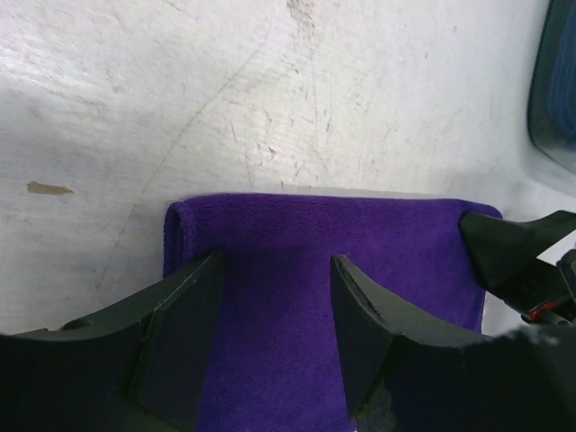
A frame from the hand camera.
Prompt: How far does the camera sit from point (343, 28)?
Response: Roughly 180 mm

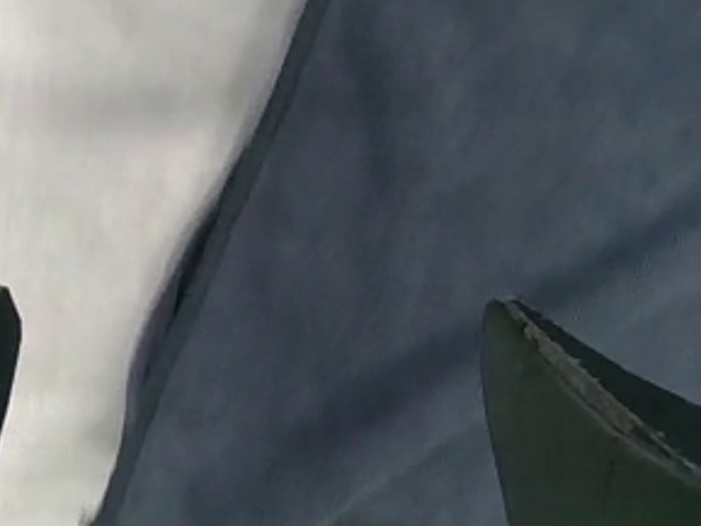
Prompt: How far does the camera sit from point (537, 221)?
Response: Roughly 260 mm

